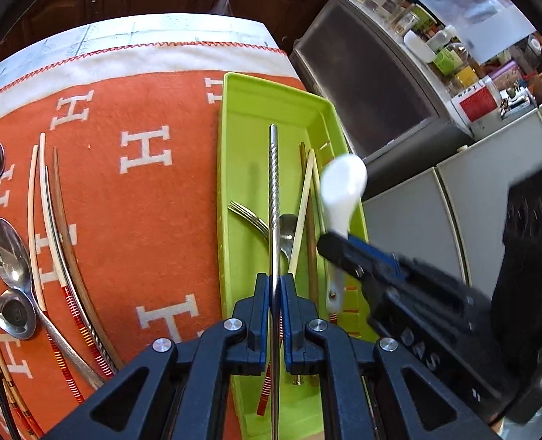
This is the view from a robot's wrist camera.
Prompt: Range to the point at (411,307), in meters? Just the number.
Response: 0.074

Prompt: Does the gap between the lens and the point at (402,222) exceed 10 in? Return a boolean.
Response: True

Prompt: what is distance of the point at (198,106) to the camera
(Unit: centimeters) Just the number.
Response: 20.0

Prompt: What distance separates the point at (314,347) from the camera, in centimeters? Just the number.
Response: 7.0

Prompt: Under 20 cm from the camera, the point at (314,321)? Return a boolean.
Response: True

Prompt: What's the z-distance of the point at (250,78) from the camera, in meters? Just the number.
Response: 0.177

